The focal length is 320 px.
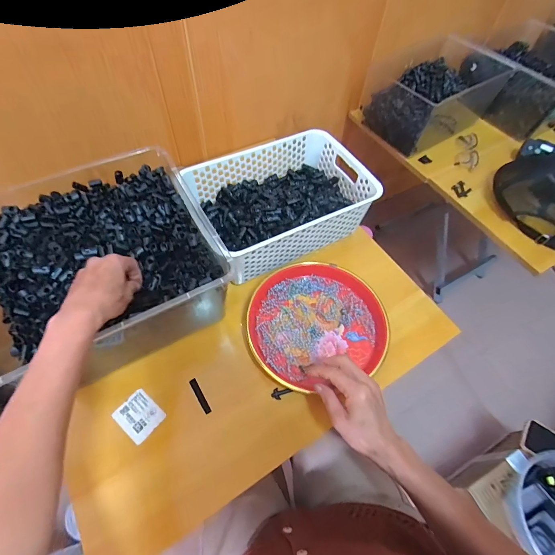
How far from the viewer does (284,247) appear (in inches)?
20.35

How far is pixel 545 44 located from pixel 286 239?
1087mm

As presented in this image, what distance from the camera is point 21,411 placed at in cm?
25.6

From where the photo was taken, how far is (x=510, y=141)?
81.0 centimetres

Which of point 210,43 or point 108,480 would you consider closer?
point 108,480

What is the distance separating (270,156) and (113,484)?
1.872 ft

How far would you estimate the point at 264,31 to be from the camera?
1.963 ft

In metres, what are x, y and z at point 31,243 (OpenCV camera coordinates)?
(-0.359, -0.050, 0.462)

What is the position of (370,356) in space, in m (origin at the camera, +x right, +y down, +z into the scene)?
(0.144, 0.124, 0.493)

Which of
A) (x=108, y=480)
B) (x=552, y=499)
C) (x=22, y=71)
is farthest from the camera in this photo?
(x=552, y=499)

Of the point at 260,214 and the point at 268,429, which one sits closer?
the point at 268,429

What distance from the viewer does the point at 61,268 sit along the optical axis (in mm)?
446

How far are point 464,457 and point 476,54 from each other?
44.72 inches

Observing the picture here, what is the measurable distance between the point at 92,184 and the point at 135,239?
13.3 centimetres

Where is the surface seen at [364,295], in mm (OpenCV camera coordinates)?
(148, 30, 540)

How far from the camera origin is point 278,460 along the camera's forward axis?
0.481 metres

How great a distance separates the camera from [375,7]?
684 millimetres

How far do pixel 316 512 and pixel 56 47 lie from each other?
769mm

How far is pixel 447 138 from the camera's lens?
807 mm

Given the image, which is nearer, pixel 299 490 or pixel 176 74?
pixel 299 490

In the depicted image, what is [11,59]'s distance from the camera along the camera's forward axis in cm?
44.6

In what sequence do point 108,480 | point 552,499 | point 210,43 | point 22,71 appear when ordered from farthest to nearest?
point 552,499 > point 210,43 > point 22,71 > point 108,480

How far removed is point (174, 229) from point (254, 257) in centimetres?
12.8
